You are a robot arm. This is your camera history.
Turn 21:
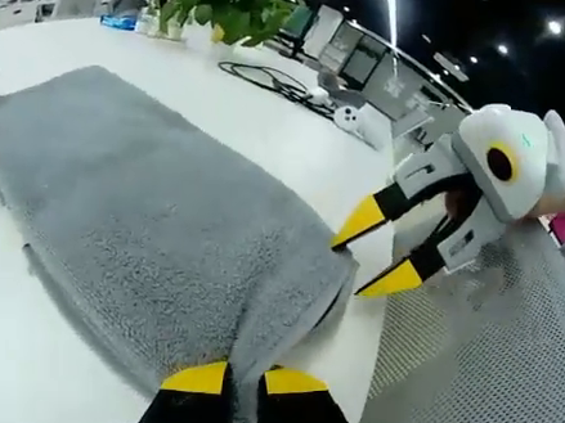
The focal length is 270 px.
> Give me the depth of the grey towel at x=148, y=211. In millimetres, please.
around 145 mm
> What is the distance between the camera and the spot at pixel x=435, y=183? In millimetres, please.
around 186 mm
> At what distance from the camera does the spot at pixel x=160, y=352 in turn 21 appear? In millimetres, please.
around 96 mm
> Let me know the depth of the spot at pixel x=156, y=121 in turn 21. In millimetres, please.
around 216 mm
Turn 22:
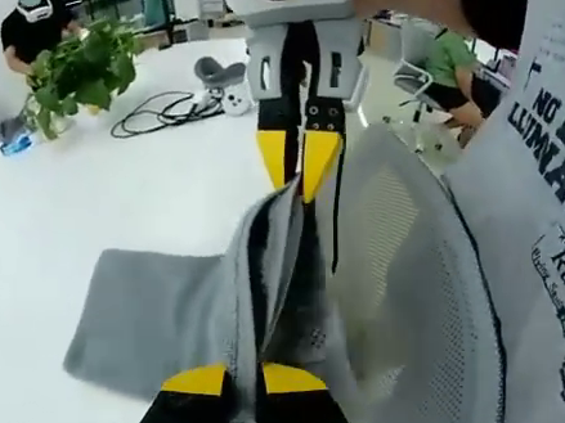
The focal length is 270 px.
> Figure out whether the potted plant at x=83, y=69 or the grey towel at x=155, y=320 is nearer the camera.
the grey towel
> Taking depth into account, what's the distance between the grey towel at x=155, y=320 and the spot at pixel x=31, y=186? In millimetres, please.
around 508 mm
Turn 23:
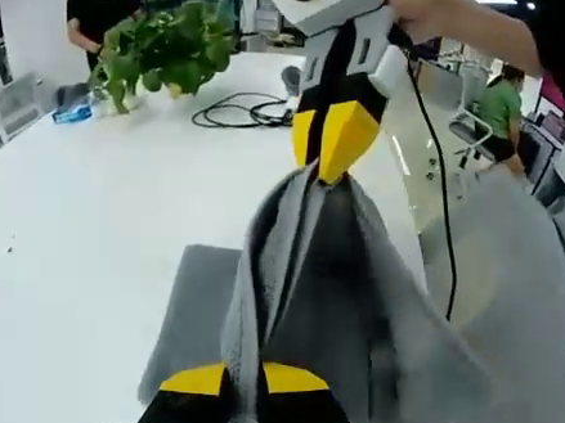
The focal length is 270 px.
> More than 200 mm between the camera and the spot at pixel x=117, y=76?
yes
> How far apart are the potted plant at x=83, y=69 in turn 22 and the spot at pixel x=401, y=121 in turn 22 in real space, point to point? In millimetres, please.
around 2642 mm
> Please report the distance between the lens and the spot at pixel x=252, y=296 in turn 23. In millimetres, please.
around 124 mm
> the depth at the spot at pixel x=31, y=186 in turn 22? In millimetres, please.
around 438 mm
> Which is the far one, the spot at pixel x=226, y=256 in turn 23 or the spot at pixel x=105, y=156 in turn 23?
the spot at pixel x=105, y=156 in turn 23
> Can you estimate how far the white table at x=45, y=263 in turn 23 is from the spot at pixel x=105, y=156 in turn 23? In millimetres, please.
around 277 mm
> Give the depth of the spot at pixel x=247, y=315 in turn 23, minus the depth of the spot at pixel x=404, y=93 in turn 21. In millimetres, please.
-5353 mm
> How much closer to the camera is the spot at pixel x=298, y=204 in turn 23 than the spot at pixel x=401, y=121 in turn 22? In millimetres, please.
2293 mm
